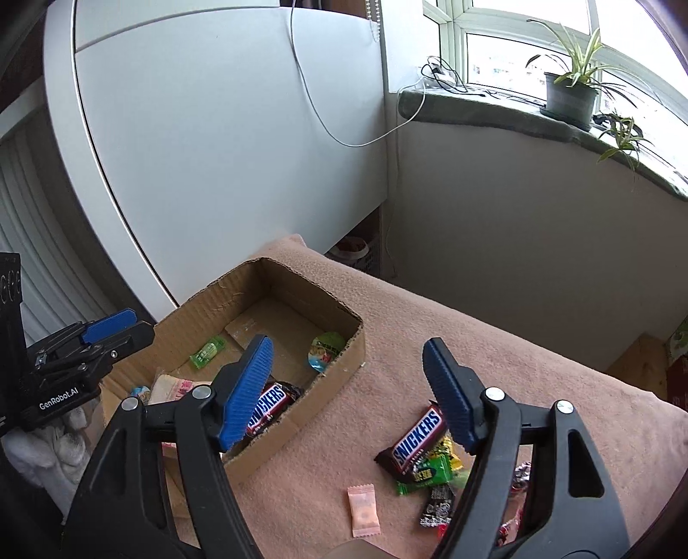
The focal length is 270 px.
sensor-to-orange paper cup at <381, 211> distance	Not in view
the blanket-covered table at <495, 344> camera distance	250 mm
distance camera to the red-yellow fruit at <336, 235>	Not in the image
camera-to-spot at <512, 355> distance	237 mm
